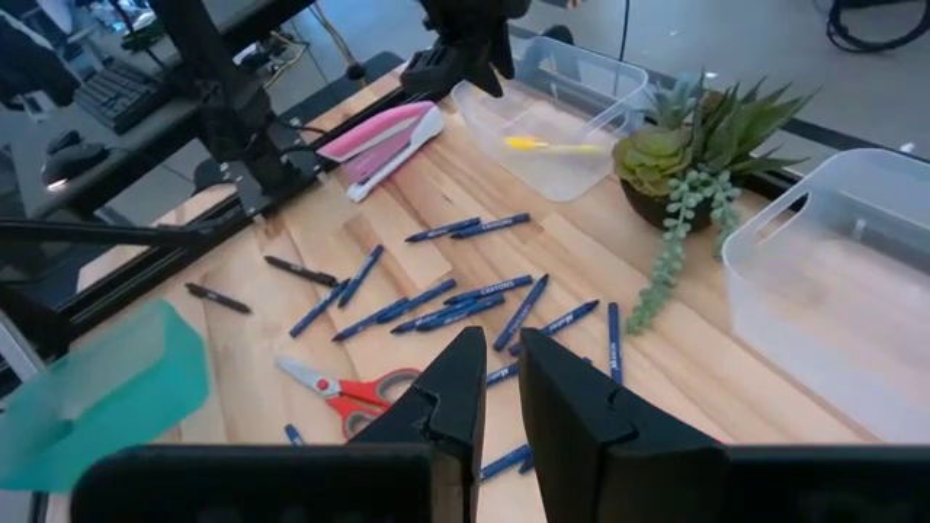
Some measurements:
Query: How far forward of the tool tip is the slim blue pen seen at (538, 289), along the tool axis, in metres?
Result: 0.297
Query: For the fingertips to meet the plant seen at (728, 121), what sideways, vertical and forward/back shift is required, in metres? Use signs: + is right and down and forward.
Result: (0.187, -0.034, 0.265)
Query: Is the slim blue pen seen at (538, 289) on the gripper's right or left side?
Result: right
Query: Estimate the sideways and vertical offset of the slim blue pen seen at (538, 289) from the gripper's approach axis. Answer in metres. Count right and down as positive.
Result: (0.060, 0.116)
